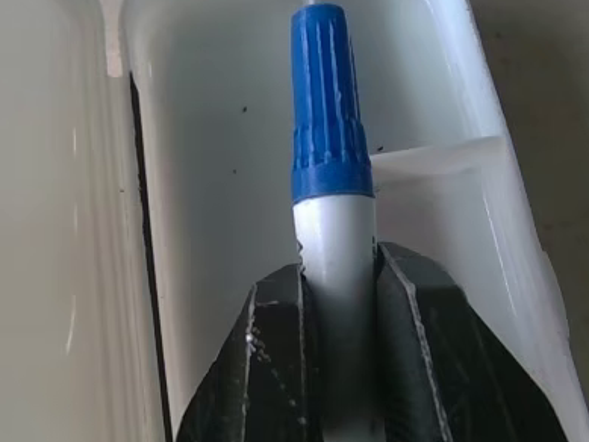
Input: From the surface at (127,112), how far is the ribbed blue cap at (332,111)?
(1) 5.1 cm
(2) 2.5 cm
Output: (1)
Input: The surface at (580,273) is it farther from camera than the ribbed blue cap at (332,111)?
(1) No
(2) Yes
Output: (2)
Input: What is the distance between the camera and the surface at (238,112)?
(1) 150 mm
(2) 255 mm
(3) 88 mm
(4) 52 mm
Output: (1)
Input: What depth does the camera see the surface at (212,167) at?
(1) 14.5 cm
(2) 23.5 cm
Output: (1)
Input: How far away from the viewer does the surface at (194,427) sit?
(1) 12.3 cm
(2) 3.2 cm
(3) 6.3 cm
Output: (3)
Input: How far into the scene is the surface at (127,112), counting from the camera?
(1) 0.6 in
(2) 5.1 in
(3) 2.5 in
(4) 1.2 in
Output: (2)
